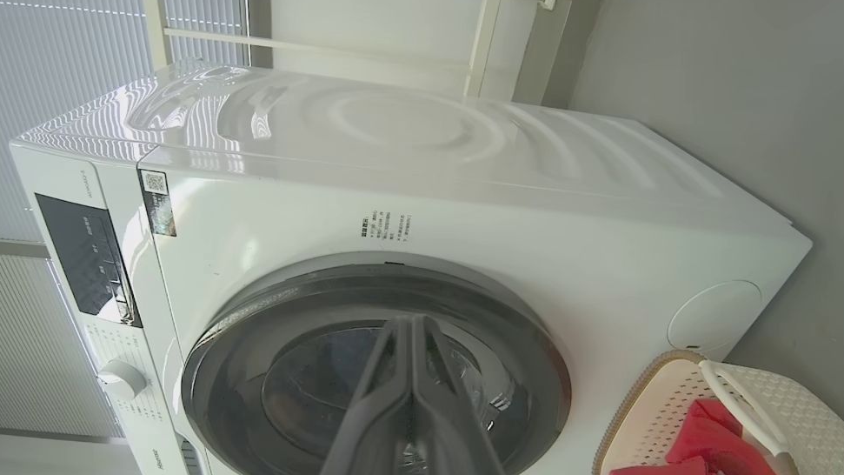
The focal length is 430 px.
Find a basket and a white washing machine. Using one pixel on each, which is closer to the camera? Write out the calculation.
Basket: pixel (833, 474), depth ≈ 33.8 cm
White washing machine: pixel (276, 206), depth ≈ 41.0 cm
Comparison: 33.8 < 41.0
Closer: basket
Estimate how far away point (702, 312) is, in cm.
44.5
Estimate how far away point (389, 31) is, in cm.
111.3
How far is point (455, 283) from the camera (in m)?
0.410
